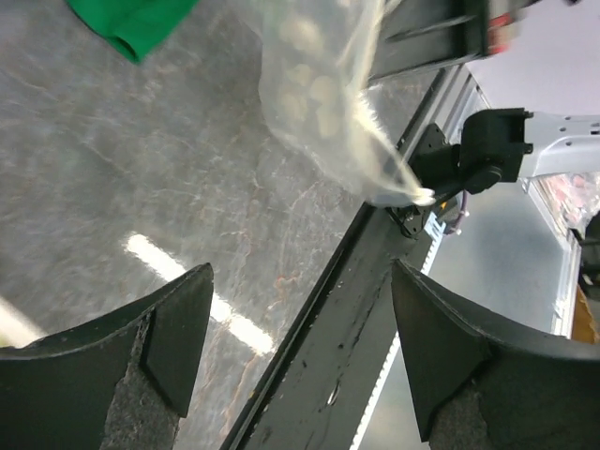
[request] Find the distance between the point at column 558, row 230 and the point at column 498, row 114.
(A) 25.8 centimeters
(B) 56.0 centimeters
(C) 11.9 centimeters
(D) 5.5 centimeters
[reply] B
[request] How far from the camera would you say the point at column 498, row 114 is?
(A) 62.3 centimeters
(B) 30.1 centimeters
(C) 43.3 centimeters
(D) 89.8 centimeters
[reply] C
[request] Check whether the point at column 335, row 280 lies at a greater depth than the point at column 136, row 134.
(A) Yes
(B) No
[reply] A
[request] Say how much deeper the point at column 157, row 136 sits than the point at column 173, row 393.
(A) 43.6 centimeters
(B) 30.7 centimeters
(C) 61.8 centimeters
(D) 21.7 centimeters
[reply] D
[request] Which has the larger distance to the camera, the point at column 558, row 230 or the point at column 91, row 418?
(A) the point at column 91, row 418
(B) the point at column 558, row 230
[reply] B
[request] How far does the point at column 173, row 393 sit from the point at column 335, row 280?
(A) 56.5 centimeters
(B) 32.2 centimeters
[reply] B
